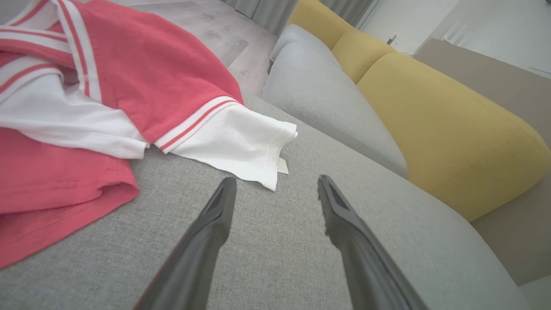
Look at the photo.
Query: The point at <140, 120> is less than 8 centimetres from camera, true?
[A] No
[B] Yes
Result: A
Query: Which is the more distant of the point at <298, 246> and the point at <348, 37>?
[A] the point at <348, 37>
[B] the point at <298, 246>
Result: A
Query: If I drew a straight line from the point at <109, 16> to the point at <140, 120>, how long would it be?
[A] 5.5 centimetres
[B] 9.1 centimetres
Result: B
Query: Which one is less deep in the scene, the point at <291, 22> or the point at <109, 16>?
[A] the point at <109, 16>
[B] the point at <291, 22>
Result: A
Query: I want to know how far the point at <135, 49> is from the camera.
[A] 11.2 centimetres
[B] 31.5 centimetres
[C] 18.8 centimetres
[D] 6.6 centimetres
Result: C
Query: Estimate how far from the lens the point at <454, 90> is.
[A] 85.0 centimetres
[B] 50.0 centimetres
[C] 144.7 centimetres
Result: A
